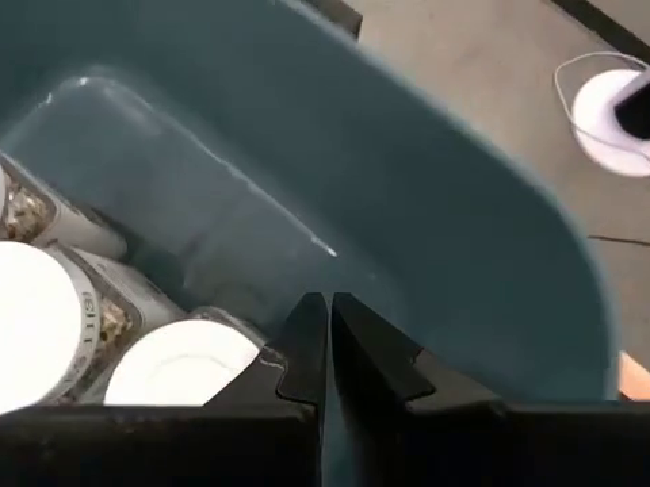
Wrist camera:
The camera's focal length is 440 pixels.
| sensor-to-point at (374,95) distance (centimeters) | 12.4 |
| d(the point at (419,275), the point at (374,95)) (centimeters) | 8.7 |
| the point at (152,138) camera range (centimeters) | 22.9 |
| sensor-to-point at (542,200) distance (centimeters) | 11.2 |
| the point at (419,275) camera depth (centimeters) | 18.7 |
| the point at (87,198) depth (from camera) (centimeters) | 22.1 |
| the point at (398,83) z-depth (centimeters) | 11.4 |
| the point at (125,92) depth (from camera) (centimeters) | 23.2 |
